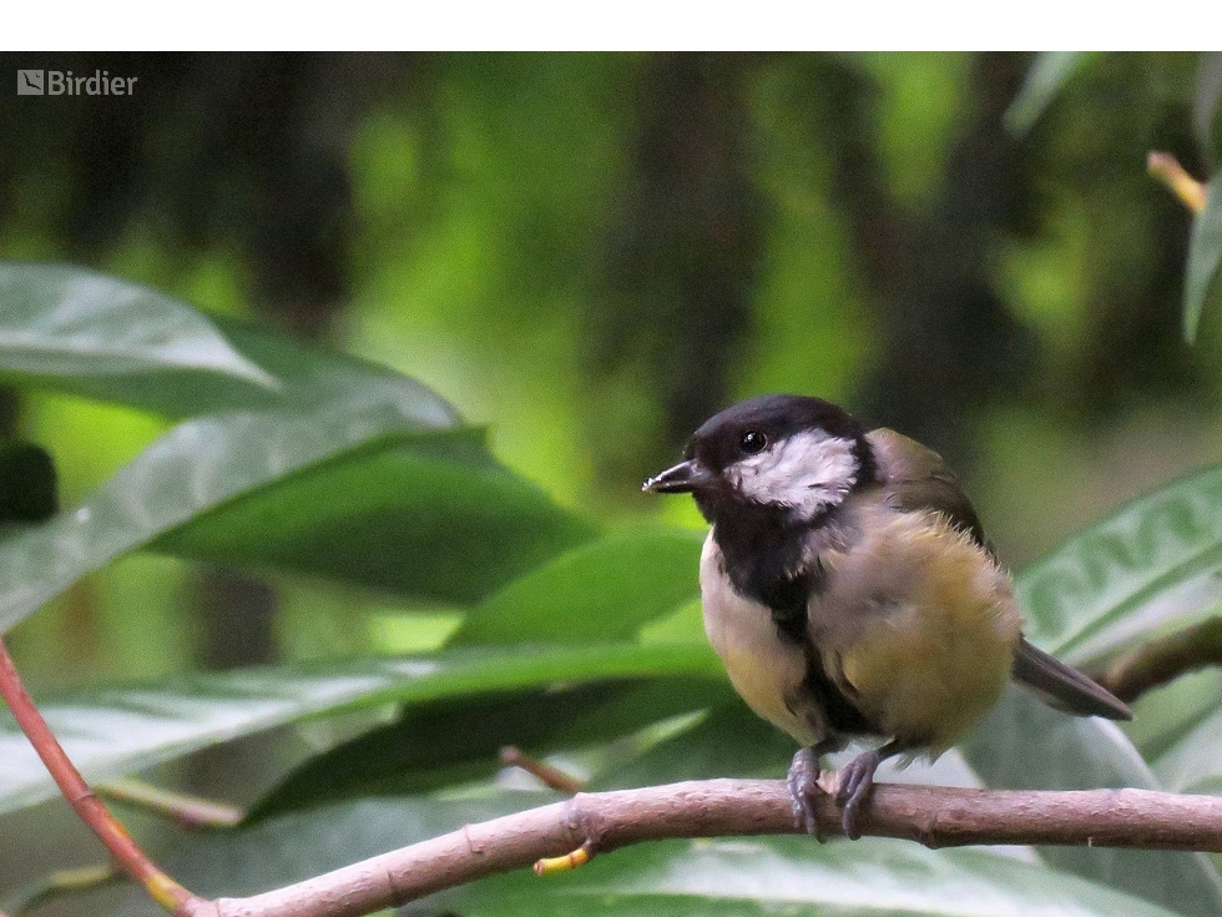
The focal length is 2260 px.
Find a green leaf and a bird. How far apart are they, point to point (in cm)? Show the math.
Green leaf: at (838, 901), depth ~ 40.1 cm
Bird: at (856, 590), depth ~ 38.8 cm
Offset across the image ~ 5.5 cm
Depth offset = 40.1 - 38.8 = 1.3 cm
Total distance = sqrt(offset across the image**2 + depth offset**2) = sqrt(5.5**2 + 1.3**2) = 5.7 cm
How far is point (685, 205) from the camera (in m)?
0.552
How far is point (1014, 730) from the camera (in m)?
0.439
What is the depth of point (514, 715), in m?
0.457
